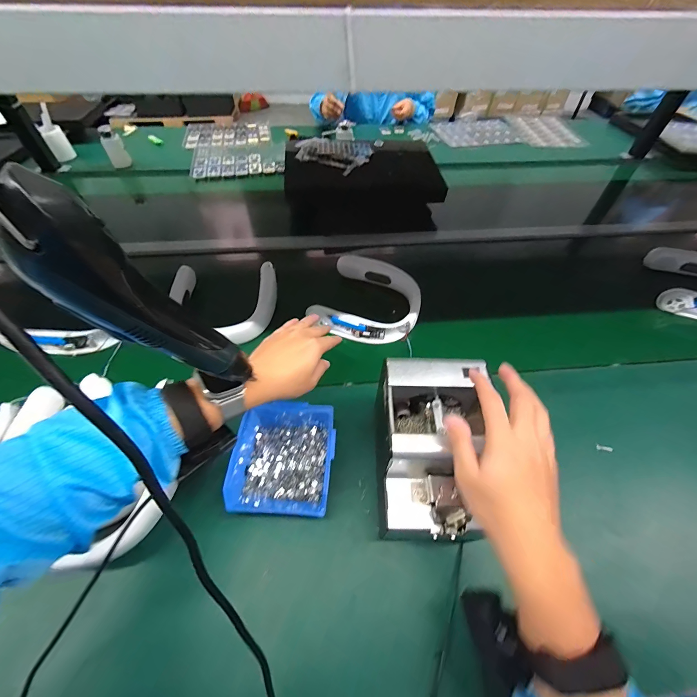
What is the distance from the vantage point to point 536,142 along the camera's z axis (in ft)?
4.33

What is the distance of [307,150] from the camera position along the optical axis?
0.92 m

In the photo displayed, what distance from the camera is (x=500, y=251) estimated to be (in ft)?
2.98

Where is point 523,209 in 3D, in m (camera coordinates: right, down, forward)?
(0.798, -0.636, 1.444)

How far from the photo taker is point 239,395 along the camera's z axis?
12.08 inches

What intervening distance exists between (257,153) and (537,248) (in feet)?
3.20

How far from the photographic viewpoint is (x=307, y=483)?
0.42 metres

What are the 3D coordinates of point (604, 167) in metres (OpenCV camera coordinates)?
(1.032, -0.730, 1.276)

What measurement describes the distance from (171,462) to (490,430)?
288 millimetres

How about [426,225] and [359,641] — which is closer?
[359,641]

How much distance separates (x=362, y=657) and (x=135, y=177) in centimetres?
144.1

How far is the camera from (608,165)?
48.82 inches

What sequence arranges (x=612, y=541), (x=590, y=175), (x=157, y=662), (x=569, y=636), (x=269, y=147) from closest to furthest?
(x=569, y=636)
(x=157, y=662)
(x=612, y=541)
(x=269, y=147)
(x=590, y=175)

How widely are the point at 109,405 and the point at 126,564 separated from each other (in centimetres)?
25.2

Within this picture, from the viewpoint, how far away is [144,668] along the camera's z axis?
35.7 cm

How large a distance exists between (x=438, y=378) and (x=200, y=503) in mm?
350

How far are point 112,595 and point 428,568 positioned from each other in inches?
14.55

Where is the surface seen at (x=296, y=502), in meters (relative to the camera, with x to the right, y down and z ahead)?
(-0.068, 0.200, 0.411)

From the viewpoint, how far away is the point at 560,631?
0.23 meters

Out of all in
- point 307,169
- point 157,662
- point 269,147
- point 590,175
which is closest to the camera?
point 157,662

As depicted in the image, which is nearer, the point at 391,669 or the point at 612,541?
the point at 391,669

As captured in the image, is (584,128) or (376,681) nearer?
(376,681)

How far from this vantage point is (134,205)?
111.7 cm
